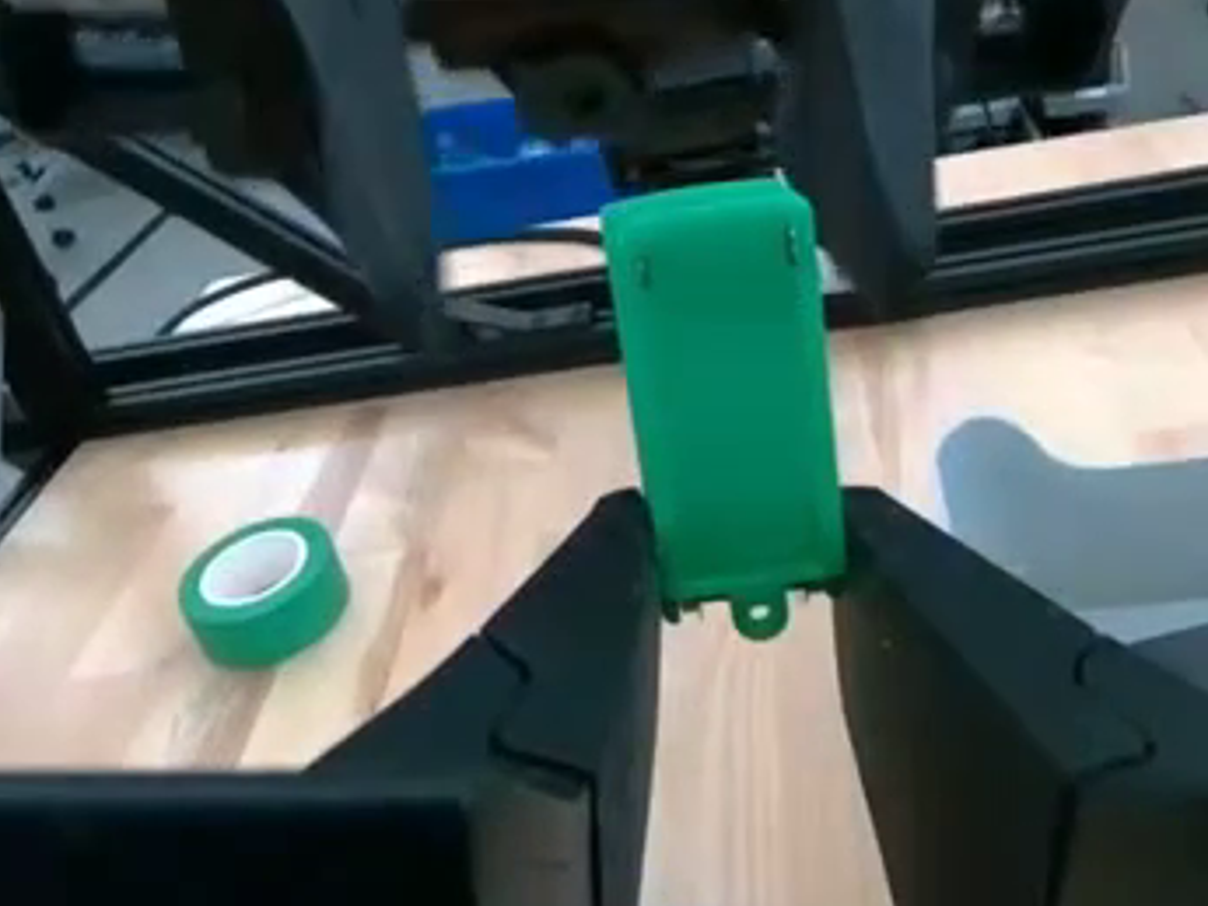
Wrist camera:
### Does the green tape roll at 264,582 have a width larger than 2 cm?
Yes.

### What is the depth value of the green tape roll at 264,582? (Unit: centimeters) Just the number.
43.2

